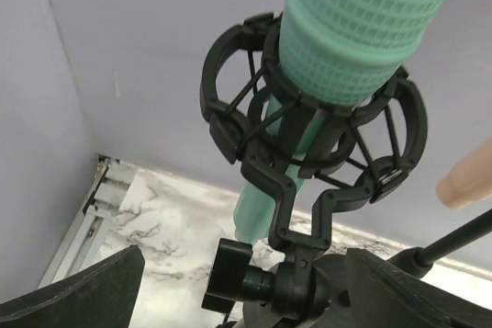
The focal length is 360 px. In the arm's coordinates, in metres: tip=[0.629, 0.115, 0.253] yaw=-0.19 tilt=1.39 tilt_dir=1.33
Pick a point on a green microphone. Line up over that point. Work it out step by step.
Green microphone: pixel (356, 34)
Going straight down, the gripper lands at: (245, 258)
Offset right in the image ≈ 0.015 m
Offset up in the image ≈ 0.035 m
Image right, in the arm's axes = (cos(yaw), sin(yaw)) = (cos(-0.19), sin(-0.19)) = (0.982, -0.189)
Image up, in the arm's axes = (-sin(yaw), cos(yaw)) = (0.189, 0.982)
Move = offset right × image right + offset up × image up = 0.015 × (0.982, -0.189) + 0.035 × (0.189, 0.982) = (0.021, 0.032) m
New position = tip + move = (0.629, 0.115) + (0.021, 0.032) = (0.650, 0.147) m
Length of the move = √(0.021² + 0.032²) = 0.038 m
Lined up before the move (within 0.02 m)? 0.038 ≥ 0.02, so no
